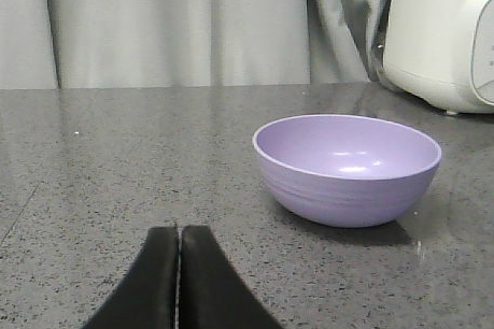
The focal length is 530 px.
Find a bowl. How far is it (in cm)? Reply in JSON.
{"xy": [328, 148], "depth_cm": 46.3}
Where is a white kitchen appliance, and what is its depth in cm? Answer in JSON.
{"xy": [455, 41], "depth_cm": 57.8}
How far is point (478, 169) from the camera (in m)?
0.485
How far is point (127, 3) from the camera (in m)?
0.775
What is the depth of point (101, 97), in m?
0.748
